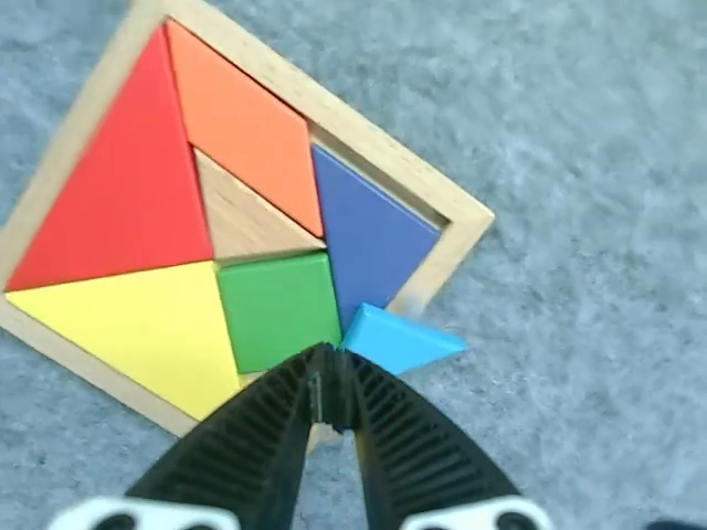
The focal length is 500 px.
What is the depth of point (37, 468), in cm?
18.5
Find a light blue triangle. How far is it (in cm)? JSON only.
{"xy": [396, 342], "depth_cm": 16.0}
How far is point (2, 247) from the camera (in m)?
0.161
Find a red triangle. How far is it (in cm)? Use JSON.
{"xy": [126, 214], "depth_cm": 15.5}
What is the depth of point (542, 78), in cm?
15.1
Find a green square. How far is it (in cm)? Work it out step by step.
Position in the image: (278, 303)
Edges: (227, 322), (335, 302)
Size in the image = √((335 - 227)² + (322 - 302)²) = 110 px
True size ≈ 3.6 cm
Depth = focal length · true size / size in the image = 500 · 3.6 / 110 = 16.4 cm
